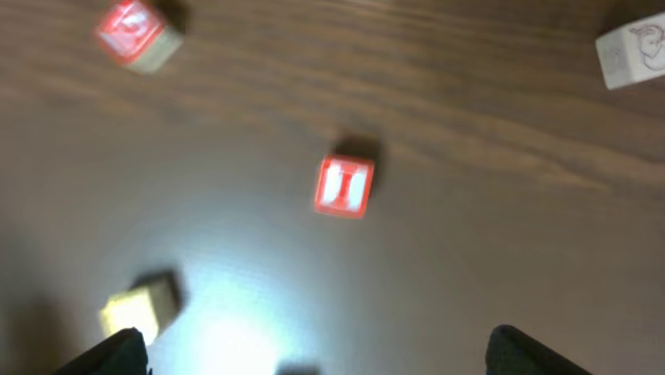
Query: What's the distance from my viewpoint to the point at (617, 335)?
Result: 0.28 m
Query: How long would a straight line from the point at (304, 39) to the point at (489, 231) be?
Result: 0.17 m
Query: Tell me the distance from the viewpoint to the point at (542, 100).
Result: 0.27 m
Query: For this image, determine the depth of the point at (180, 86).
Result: 0.29 m
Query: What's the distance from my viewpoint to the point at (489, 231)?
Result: 0.28 m
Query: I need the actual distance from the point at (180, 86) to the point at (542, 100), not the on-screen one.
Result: 0.23 m
